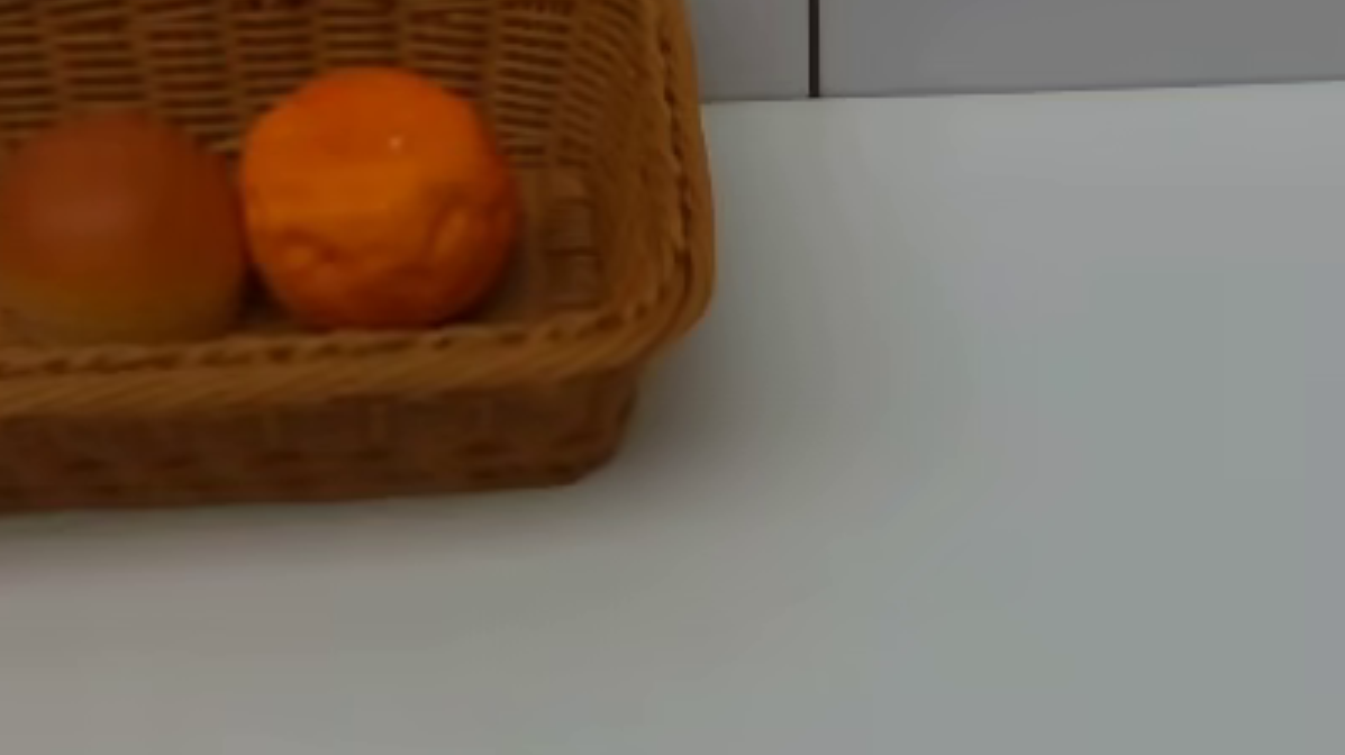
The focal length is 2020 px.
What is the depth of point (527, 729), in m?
0.48
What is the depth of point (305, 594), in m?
0.51
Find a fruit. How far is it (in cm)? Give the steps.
Pixel: (382, 203)
Opposite edges: (244, 197), (517, 197)
Size in pixels = 517 − 244 = 273 px
Real size ≈ 6.9 cm
Distance from the camera = focal length × real size ÷ size in pixels = 2020 × 6.9 ÷ 273 = 51.1 cm
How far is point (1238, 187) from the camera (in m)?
0.62
